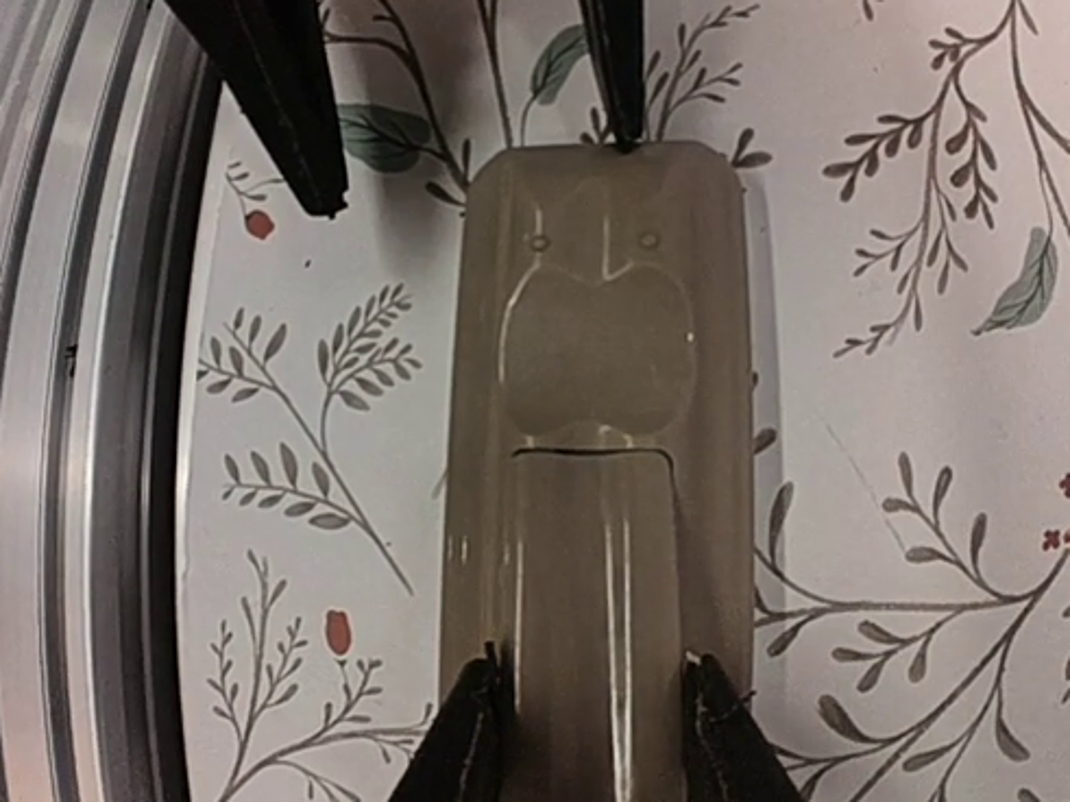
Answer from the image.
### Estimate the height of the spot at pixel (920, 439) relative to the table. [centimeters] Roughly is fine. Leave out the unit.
0

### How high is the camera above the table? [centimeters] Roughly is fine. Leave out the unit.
13

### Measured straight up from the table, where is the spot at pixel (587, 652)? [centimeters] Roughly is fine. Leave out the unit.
3

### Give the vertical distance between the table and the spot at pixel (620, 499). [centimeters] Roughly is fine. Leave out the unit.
3

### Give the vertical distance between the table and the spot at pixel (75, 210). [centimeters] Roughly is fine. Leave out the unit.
0

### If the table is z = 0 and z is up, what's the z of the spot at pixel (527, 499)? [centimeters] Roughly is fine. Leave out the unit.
3

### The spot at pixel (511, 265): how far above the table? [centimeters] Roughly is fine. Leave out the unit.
2

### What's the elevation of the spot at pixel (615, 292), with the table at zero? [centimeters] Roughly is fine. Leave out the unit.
2

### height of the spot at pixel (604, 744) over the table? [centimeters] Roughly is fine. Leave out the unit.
3

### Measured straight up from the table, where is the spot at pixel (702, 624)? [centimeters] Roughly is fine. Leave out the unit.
2

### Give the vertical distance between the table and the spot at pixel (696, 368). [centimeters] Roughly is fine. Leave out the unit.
2

